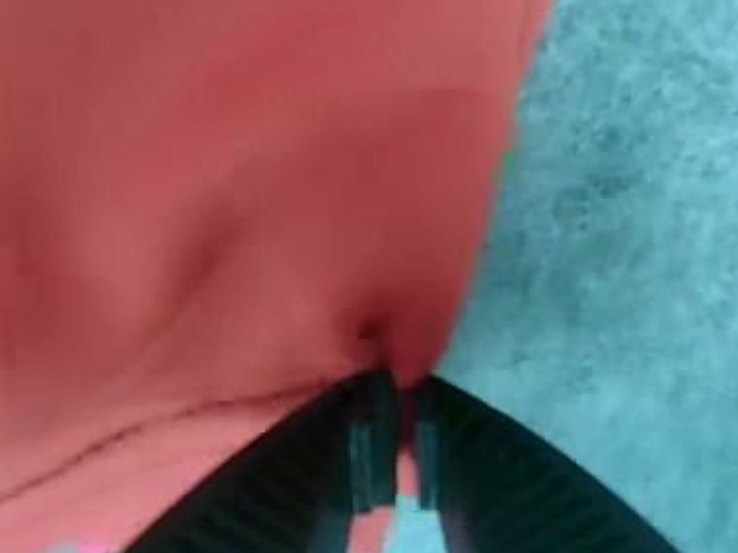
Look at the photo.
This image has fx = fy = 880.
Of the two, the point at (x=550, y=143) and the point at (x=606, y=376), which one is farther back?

The point at (x=606, y=376)

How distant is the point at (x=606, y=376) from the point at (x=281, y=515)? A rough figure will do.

2 inches

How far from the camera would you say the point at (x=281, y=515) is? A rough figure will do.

4 inches

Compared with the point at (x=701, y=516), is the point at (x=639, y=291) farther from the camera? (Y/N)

N

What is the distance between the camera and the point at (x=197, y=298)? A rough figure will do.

5 inches

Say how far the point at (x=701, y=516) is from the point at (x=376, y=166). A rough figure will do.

4 inches

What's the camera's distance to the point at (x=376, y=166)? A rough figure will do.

4 inches

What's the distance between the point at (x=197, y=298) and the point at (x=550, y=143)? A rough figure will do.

2 inches

